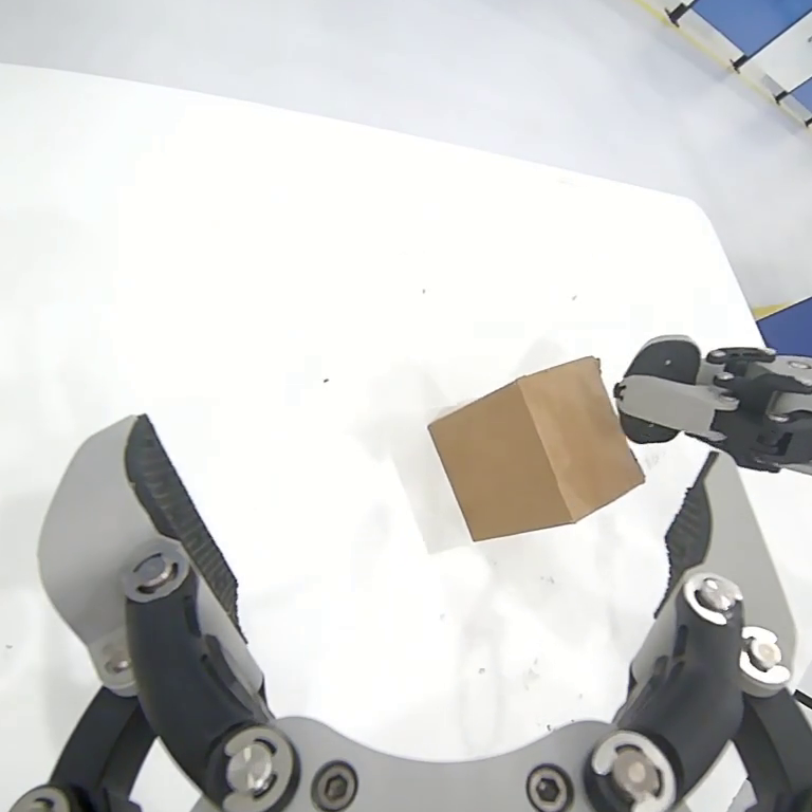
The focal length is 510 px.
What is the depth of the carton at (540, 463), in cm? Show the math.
True size ≈ 7.9 cm
Edges: (509, 384), (564, 524)
Size in pixels = √((564 - 509)² + (524 - 384)²) = 150 px
Distance = focal length · true size / size in pixels = 510 · 7.9 / 150 = 26.9 cm
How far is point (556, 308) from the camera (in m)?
0.447
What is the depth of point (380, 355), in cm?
31.7
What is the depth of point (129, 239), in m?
0.245
